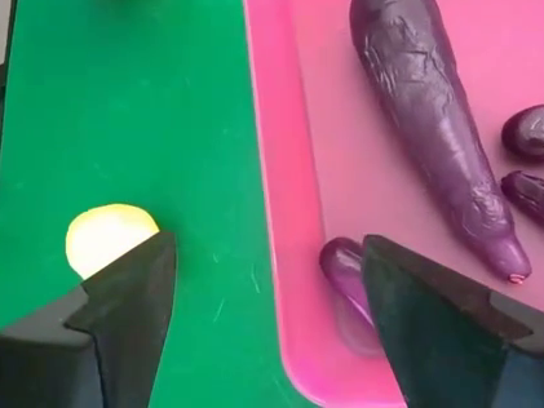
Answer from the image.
(1) Which way and how far, on each of its three axes, should the hand travel to reach the eggplant at (397,29)? Report lengths in inches. Reply in plain English.
Solution: The move is 2.6 inches to the right, 2.1 inches up and 4.5 inches forward.
